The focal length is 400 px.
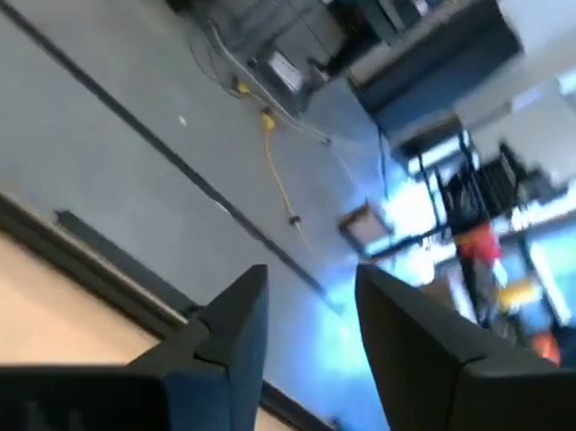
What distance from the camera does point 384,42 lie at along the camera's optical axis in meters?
2.715

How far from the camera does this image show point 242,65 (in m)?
2.680

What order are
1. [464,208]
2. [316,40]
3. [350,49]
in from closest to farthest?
[464,208] < [350,49] < [316,40]

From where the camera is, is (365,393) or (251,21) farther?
(251,21)

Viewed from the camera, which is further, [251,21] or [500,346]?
[251,21]

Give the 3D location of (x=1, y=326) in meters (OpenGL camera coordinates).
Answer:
(-0.203, -0.079, -0.270)

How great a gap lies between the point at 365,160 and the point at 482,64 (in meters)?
1.430

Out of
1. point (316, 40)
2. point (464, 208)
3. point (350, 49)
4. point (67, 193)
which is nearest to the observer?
point (67, 193)

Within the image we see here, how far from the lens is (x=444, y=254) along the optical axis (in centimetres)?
374.1

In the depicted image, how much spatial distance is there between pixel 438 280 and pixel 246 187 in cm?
189.1

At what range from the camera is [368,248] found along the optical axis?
2918 mm

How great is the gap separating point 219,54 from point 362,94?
6.980 feet

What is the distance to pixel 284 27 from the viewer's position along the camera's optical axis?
3.131 meters

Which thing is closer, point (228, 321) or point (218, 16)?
point (228, 321)

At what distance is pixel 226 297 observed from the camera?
0.267ft

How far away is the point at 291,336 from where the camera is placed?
1852mm

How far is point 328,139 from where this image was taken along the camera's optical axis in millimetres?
3277

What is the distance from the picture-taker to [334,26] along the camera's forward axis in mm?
3774

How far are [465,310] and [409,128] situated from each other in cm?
206.5

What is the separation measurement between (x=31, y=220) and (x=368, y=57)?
14.061 ft

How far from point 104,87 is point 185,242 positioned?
732mm

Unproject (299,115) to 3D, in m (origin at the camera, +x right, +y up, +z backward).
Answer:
(0.082, 0.765, -3.026)

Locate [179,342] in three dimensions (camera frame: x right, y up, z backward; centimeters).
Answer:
(-1.7, -2.0, -6.2)
